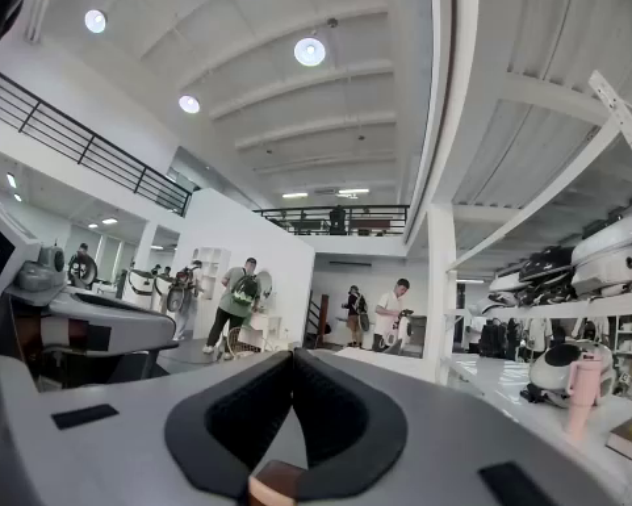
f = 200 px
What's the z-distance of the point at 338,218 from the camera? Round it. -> 5.4 m.
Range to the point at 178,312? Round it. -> 2.9 m.
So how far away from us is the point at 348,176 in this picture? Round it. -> 7.2 m.
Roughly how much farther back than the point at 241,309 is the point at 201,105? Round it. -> 1.5 m.
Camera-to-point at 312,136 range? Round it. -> 5.5 m.
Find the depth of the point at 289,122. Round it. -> 5.3 m.
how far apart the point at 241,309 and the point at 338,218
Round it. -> 3.5 m.
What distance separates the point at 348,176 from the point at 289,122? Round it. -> 3.0 m.
